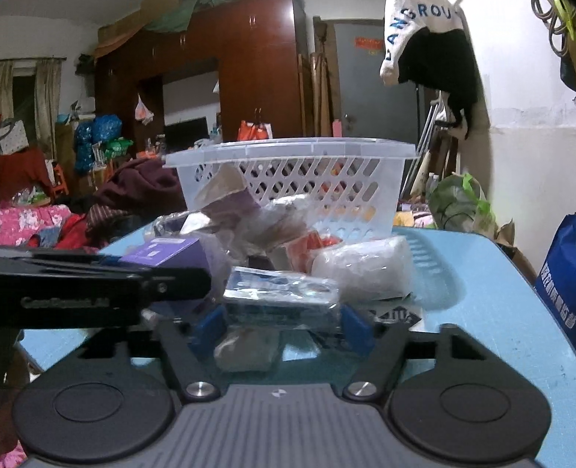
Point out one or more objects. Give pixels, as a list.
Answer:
- clear-wrapped blue packet (280, 299)

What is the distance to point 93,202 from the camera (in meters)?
1.00

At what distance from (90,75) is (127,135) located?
131.5cm

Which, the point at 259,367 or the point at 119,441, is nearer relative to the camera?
the point at 119,441

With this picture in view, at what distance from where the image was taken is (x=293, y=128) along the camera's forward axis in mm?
2297

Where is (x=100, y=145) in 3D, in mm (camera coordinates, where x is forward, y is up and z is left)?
(2463, 1010, 2097)

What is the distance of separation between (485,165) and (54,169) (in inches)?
159.43

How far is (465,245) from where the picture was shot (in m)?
0.33

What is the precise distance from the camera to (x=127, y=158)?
267.7cm

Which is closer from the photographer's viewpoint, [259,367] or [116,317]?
[116,317]

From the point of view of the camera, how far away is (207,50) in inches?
86.04

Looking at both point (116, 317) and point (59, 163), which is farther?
point (59, 163)

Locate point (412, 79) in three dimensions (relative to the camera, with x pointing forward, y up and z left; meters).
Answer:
(1.007, 0.698, -0.560)

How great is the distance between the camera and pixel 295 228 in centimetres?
21.6

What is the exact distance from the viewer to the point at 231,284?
138 mm

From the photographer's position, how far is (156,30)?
2.15m

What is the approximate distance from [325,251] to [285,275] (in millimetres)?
68

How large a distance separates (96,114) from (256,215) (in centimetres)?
386.0
